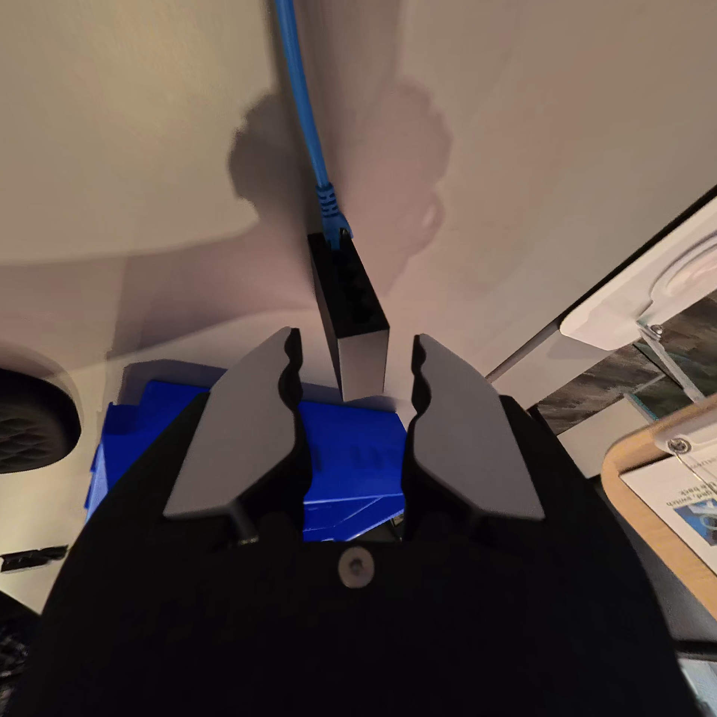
In this image, the depth of the black switch at column 349, row 295 is roughly 143 millimeters.
The z-distance from the camera to the blue bin at column 349, row 458 is 282 millimeters.
From the lens, point column 426, row 713 is about 36 millimeters away.
The distance from the blue bin at column 349, row 458 to the black switch at column 349, row 295 is 186 millimeters.
The camera's distance to point column 175, row 0 comes out to 99 millimeters.
The distance between the lens and point column 68, row 410 is 224 millimeters.
Point column 43, row 260 appears at a camera distance of 148 millimeters.
In this image, the depth of point column 287, row 5 is roughly 99 millimeters.
